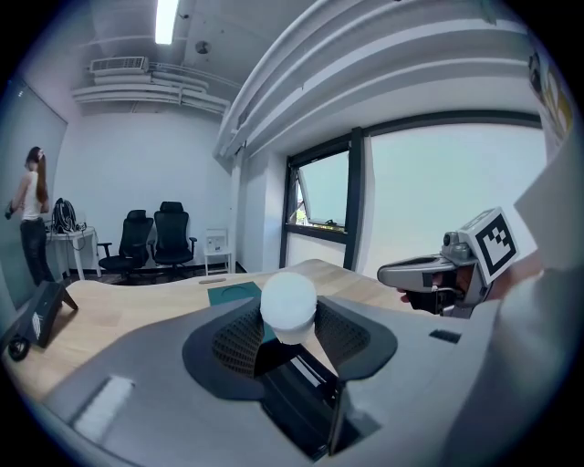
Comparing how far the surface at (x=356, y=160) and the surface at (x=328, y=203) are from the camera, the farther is the surface at (x=328, y=203).
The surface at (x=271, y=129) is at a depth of 1.36 m.
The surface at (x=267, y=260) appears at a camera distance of 1.68 m.
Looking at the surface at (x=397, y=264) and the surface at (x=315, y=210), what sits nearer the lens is the surface at (x=397, y=264).
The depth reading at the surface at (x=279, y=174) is 1.63 m.
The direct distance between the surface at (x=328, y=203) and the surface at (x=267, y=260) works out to 1.00 m.
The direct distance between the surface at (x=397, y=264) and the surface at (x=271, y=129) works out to 1.76 m.
